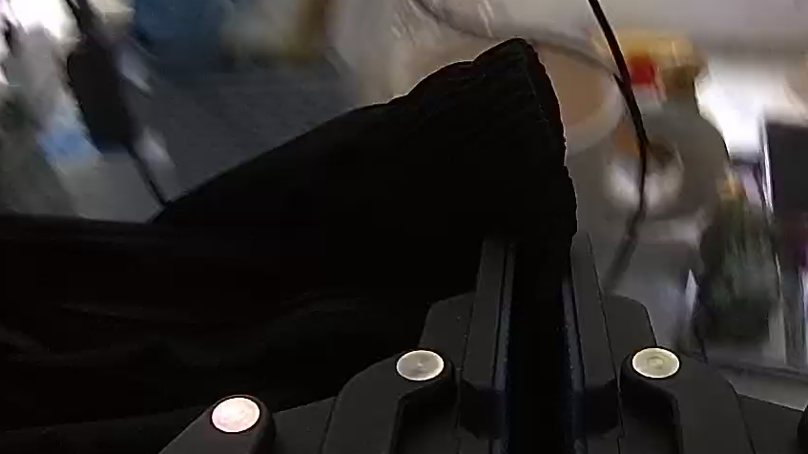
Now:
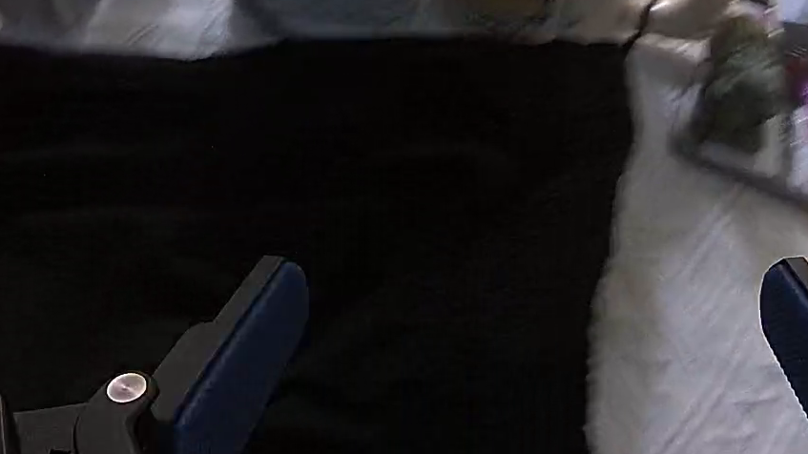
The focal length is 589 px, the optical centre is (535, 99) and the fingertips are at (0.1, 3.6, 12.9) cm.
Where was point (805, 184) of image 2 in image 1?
out of view
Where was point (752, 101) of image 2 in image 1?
[753, 307]
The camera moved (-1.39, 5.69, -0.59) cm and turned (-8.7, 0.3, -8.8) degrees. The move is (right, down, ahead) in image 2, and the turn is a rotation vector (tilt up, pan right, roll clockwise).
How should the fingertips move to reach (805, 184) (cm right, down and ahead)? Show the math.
Same point in image 1: out of view, so can't triangulate
Depth ≈ 22.6 cm
Right of the camera ≈ 11.3 cm
Down from the camera ≈ 3.6 cm
From the fingertips = (right, down, depth) - fingertips = (11.3, 3.6, 22.6) - (0.1, 3.6, 12.9) = (11.2, 0.0, 9.7) cm
Between the fingers? no
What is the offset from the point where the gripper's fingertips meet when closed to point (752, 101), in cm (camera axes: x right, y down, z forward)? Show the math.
Same point in image 1: (753, 307)
Lens distortion: too large to triangulate
Depth ≈ 21.6 cm
Right of the camera ≈ 8.3 cm
Down from the camera ≈ 0.1 cm
From the fingertips = (right, down, depth) - fingertips = (8.3, 0.1, 21.6) - (0.1, 3.6, 12.9) = (8.2, -3.5, 8.7) cm
Between the fingers? no
